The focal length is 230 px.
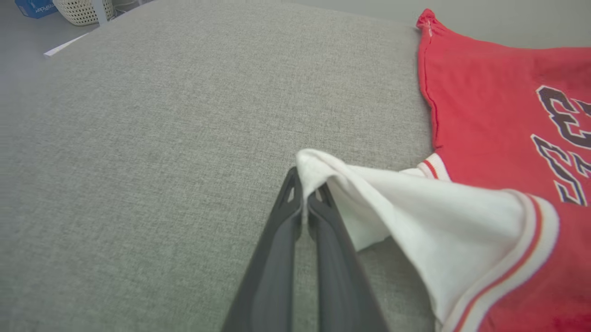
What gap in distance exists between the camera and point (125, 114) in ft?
0.543

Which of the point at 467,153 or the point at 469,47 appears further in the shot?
the point at 469,47

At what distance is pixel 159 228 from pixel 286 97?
0.130 meters

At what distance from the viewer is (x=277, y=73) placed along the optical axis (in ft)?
0.677

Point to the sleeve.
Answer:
(415, 202)

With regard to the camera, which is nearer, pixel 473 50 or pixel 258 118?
pixel 258 118

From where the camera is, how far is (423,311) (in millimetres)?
110

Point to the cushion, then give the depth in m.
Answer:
[138, 162], 0.143 m

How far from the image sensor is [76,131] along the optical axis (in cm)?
15.3

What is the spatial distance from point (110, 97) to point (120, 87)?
13 mm

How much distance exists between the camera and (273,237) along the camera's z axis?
2.62 inches

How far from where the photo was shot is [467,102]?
0.198m

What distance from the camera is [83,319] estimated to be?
0.099 metres

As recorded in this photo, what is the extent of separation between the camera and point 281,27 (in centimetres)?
26.5

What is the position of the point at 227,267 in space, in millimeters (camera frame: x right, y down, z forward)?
(-35, 56, 115)

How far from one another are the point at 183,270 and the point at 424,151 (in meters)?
0.170

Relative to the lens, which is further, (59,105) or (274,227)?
(59,105)

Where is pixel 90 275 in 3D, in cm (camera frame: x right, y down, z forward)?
(-10.4, 5.9, 10.8)

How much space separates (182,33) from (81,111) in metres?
0.137
